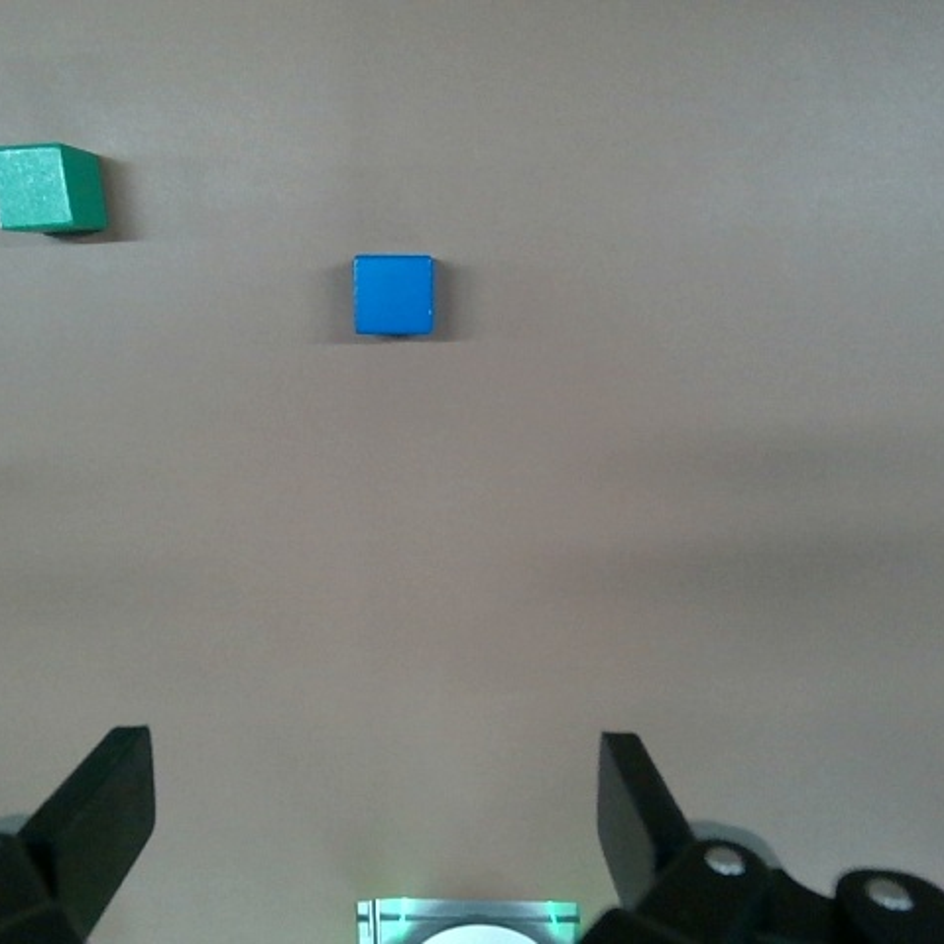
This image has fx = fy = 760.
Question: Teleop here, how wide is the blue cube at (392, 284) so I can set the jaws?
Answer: about 1.9 in

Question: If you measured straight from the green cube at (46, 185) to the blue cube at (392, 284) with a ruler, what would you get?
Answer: about 8.9 in

